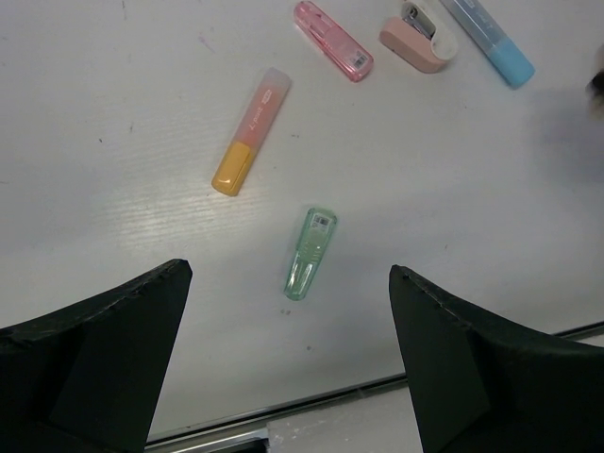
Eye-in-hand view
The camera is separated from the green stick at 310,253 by three hundred twenty-nine millimetres.
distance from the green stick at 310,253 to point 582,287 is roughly two hundred eighty-two millimetres
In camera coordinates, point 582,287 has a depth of three hundred seventy-one millimetres.
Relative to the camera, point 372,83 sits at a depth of three hundred forty-two millimetres.
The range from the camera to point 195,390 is three hundred thirty-two millimetres.
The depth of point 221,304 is three hundred thirty-two millimetres.
